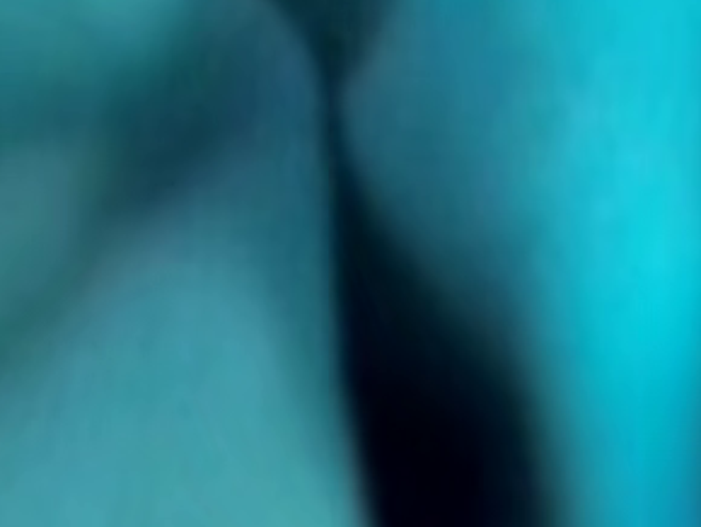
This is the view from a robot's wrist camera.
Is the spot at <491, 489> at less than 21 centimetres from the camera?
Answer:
yes
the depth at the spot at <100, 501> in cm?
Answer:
It's 7 centimetres away.
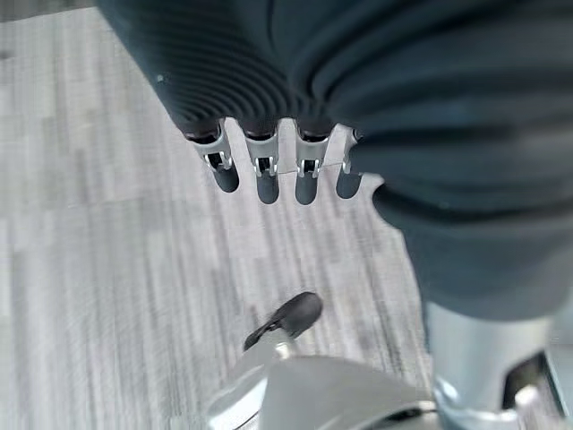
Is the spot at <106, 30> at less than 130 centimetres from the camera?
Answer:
yes
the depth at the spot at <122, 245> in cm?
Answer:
It's 54 centimetres away.
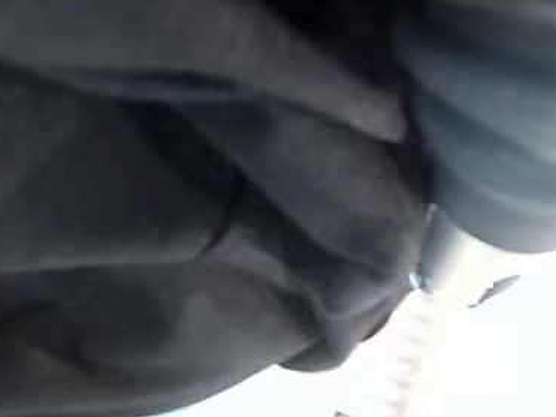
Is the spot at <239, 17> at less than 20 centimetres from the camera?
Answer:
yes
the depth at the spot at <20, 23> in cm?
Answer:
It's 7 centimetres away.
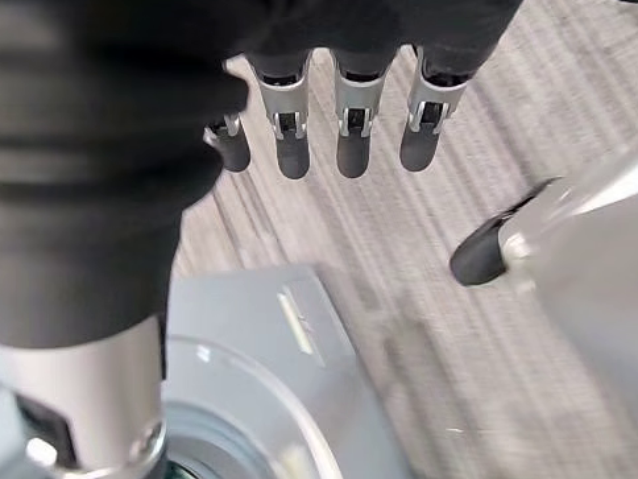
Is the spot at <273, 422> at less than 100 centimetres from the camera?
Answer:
yes
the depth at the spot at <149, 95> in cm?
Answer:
It's 5 centimetres away.
